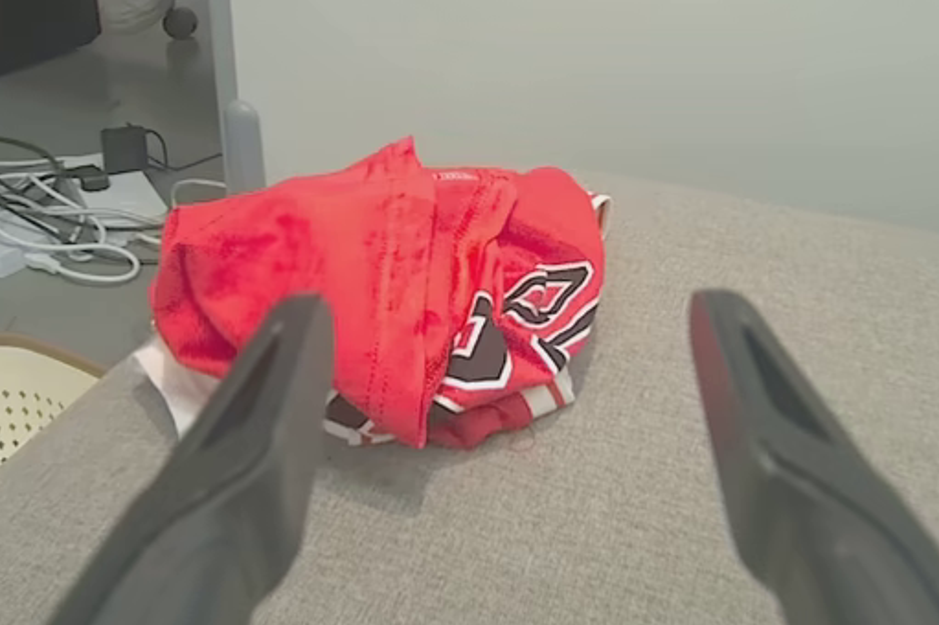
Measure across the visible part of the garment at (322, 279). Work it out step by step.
Real size ~ 15.3 cm
Edges: (161, 247), (594, 333)
Apparent size = sqrt((594 - 161)**2 + (333 - 247)**2) = 441 px
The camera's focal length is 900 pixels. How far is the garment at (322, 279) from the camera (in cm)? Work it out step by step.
Distance = focal length * real size / apparent size = 900 * 15.3 / 441 = 31.2 cm
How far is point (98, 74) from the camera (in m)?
1.778
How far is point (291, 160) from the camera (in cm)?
99.5
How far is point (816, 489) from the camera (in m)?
0.077
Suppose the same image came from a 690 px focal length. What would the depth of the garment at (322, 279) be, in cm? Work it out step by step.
Distance = focal length * real size / apparent size = 690 * 15.3 / 441 = 23.9 cm
